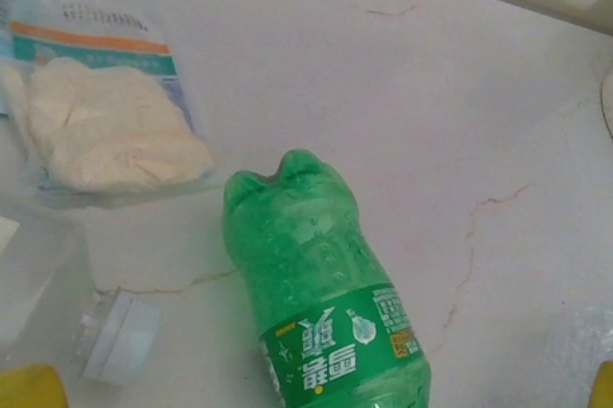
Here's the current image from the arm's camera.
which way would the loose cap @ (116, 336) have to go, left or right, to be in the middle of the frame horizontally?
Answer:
right
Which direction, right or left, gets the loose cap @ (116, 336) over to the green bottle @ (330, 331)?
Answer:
right
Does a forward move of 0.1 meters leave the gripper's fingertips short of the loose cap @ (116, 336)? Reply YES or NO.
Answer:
NO
